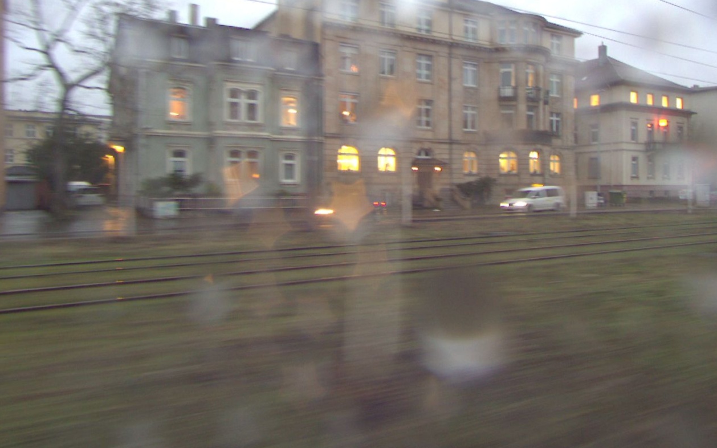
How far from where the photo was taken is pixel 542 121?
53.0 meters

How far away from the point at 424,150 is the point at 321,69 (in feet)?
36.4

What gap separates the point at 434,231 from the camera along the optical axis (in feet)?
56.9

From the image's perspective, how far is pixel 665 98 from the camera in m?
63.0

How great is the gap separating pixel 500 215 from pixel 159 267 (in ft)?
55.7

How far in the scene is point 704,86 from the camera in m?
70.7

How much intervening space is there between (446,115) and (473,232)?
32.1 m

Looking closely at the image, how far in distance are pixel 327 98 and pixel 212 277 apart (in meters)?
33.6

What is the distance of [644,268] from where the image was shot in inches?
381

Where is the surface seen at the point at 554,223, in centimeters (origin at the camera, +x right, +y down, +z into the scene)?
(701, -4, 2014)

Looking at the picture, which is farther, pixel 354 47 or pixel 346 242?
pixel 346 242

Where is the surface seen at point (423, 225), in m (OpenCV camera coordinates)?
(2.23, 0.04, 19.40)

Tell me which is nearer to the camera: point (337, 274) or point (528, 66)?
point (337, 274)

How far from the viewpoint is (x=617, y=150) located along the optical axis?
195 feet

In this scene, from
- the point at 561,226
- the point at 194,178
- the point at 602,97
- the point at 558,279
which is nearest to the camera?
the point at 558,279

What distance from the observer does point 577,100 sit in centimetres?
6303

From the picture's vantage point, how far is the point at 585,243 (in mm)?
13619

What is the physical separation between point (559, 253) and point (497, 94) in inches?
1560

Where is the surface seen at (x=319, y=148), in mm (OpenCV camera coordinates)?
(-2882, -5370, 41061)

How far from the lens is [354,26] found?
12.9ft

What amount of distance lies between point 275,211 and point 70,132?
40.5 feet

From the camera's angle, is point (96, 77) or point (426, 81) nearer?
point (96, 77)

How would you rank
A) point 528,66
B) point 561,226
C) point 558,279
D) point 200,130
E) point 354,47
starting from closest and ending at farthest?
1. point 354,47
2. point 558,279
3. point 561,226
4. point 200,130
5. point 528,66
